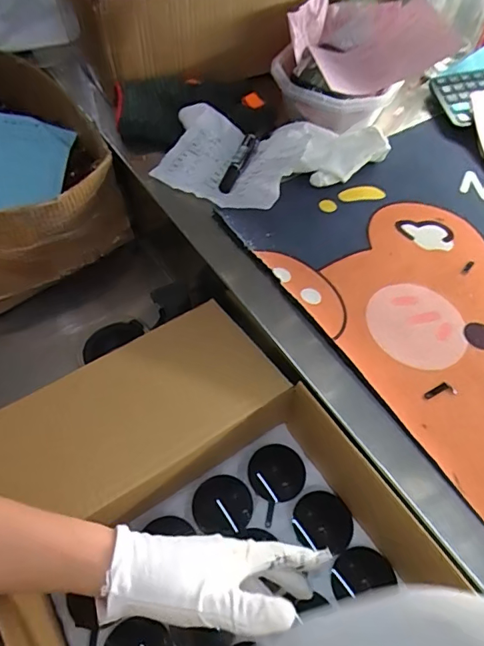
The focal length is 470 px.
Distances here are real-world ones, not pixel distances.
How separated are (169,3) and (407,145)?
0.350 m

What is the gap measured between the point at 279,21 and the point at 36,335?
575 mm

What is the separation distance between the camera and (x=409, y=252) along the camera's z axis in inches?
20.52

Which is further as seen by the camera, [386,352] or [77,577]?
[386,352]

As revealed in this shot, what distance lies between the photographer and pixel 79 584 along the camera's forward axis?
12.22 inches

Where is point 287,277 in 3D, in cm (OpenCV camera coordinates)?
(4.6, -4.6, 48.7)

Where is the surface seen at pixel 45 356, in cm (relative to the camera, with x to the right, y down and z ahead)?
(-28.5, 4.8, 68.4)

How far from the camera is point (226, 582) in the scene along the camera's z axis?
306 mm

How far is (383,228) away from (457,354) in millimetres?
172

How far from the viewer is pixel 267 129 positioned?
66.3 centimetres

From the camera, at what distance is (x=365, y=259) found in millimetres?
511

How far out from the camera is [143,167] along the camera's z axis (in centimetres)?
63.9

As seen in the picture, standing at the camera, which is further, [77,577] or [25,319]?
[25,319]

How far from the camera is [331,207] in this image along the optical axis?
56.4 centimetres

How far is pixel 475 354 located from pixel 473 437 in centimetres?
8.4

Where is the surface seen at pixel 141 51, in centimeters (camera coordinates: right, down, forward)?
(-15.0, -40.5, 70.6)

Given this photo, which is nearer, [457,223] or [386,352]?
[386,352]

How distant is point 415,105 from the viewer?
30.14 inches

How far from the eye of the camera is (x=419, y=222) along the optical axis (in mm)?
545

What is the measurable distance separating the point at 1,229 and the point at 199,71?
0.354m

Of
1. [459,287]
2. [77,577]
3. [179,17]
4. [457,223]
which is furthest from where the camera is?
[179,17]

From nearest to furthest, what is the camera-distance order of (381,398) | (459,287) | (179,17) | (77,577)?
(77,577) < (381,398) < (459,287) < (179,17)

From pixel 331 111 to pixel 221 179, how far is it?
0.170 m
